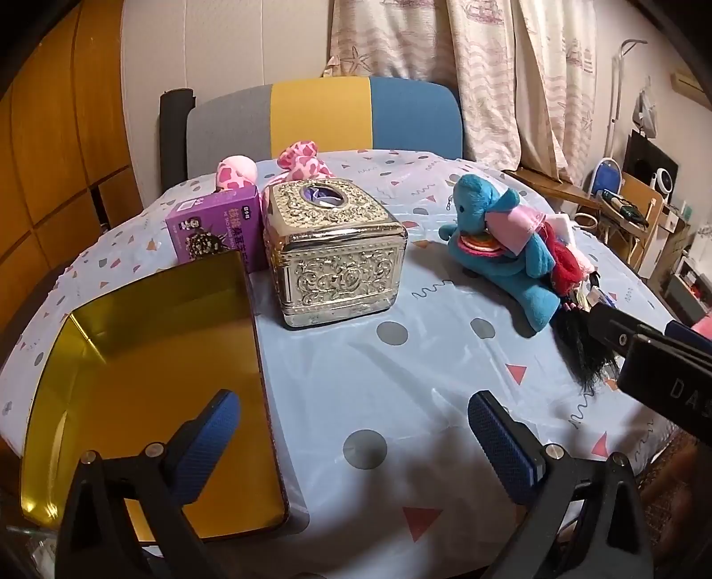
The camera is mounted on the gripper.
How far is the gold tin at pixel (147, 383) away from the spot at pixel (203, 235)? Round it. Close to 18 cm.
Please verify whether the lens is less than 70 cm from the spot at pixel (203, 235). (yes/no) yes
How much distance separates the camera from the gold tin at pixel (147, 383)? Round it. It's 21 cm away.
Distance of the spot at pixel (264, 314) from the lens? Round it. 28 cm from the camera.
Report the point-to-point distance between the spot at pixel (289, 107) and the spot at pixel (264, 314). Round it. I get 93 cm.
